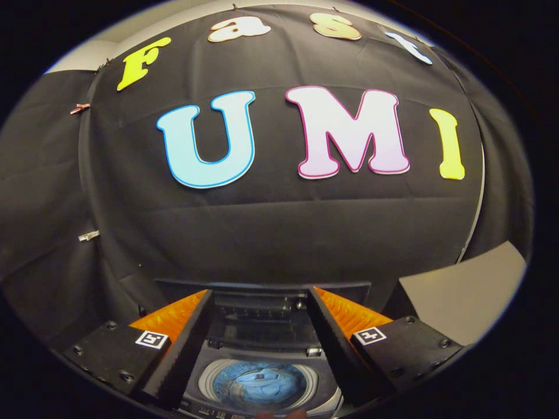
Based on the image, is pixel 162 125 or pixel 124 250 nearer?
pixel 162 125

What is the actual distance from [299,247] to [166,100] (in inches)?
27.97

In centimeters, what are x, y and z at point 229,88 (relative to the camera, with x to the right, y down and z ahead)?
(-13.9, -42.4, 45.1)

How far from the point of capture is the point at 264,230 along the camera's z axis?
1.827ft

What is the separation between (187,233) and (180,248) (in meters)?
0.083

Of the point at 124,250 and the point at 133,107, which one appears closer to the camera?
the point at 133,107

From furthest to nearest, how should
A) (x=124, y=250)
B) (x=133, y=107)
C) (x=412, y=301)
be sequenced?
(x=124, y=250)
(x=133, y=107)
(x=412, y=301)

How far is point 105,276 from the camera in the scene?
1.901ft

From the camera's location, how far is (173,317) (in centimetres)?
8.7

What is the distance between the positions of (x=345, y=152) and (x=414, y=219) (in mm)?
345

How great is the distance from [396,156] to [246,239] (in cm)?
55.0

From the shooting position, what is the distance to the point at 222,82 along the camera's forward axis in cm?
44.4

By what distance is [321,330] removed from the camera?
0.327 feet

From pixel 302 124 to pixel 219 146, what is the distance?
0.245 m

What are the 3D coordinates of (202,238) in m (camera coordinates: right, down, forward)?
(-0.248, 0.108, 0.575)

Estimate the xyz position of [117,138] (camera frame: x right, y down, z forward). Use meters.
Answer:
(-0.612, -0.330, 0.489)

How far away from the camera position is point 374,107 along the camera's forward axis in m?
0.444

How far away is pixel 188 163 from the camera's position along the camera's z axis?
0.514 m

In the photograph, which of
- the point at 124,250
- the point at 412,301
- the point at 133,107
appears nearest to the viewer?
the point at 412,301

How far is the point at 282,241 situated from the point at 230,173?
0.275m

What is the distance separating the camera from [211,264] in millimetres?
601

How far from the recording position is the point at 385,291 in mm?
601
